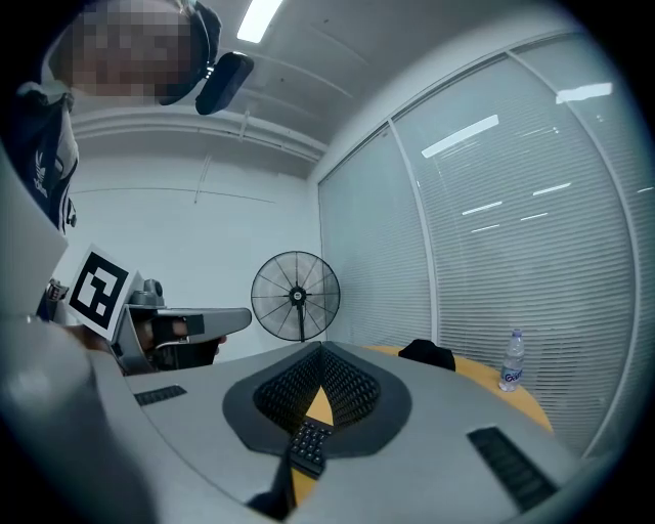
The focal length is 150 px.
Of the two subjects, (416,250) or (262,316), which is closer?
(416,250)

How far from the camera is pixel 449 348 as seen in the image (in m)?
0.636

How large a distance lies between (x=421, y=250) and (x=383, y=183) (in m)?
0.569

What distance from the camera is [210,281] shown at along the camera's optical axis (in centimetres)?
117.2

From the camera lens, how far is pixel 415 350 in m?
0.545

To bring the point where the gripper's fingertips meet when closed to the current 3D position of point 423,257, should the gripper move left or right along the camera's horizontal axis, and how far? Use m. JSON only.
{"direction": "right", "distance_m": 0.555}

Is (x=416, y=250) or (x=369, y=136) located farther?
(x=369, y=136)

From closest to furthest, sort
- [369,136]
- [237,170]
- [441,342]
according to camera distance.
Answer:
[441,342] → [369,136] → [237,170]

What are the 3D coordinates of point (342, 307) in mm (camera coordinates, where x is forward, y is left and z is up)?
(1371, -133, -399)

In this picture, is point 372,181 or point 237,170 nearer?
point 372,181

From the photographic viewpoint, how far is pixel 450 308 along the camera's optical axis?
2.165 feet

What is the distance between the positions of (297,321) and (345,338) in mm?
459

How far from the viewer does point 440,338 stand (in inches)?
27.05

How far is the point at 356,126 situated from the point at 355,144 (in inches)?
9.82

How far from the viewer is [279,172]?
5.776 feet

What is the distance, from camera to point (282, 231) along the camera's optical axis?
1648mm

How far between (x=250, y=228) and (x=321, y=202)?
838mm

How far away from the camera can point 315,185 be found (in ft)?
5.832

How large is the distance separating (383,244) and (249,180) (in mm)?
1588

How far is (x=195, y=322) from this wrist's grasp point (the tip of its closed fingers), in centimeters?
11.9

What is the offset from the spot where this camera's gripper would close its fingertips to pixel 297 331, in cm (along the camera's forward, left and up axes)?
(115.7, 25.7, -53.1)

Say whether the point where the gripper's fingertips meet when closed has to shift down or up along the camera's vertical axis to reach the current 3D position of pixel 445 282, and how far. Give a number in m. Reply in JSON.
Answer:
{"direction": "down", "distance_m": 0.048}

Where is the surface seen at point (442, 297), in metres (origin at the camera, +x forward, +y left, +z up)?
(0.701, -0.610, -0.178)

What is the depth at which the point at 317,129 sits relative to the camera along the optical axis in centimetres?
177.6

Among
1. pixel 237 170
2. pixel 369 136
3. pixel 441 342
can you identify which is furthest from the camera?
pixel 237 170

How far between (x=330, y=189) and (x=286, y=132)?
2.563ft

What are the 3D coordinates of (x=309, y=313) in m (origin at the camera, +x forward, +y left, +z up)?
(1.305, 0.158, -0.435)
